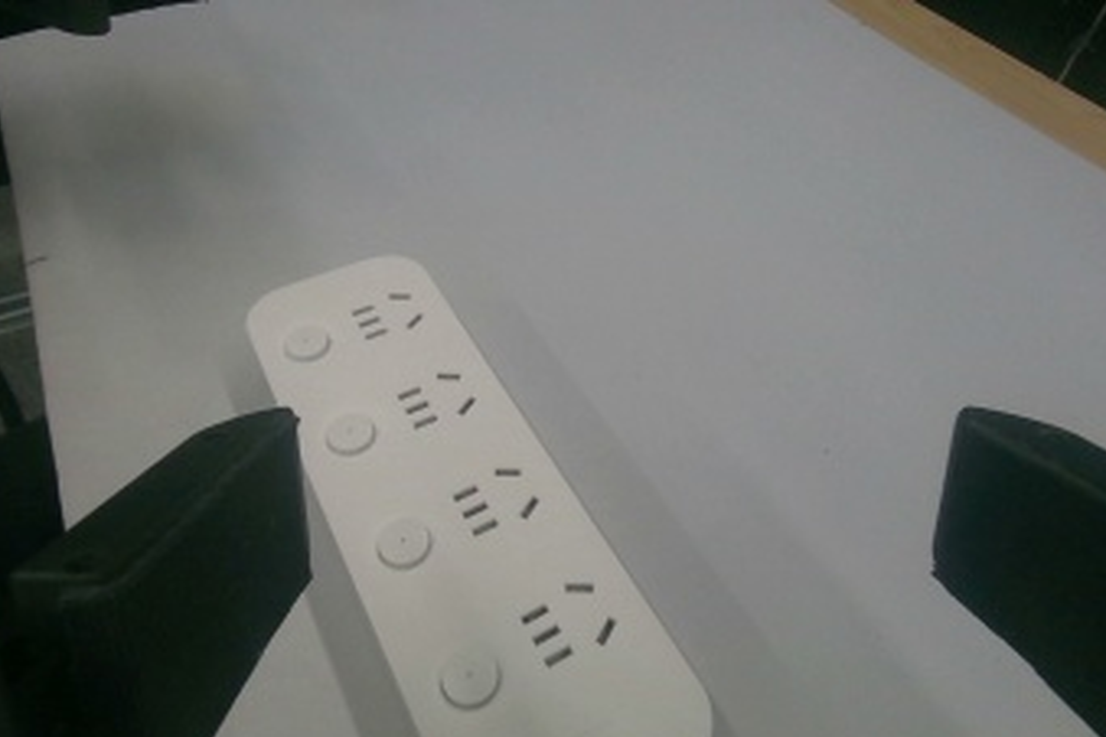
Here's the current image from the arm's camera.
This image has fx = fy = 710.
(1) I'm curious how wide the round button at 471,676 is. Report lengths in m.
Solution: roughly 0.014 m
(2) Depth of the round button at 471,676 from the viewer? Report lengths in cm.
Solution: roughly 17.8 cm
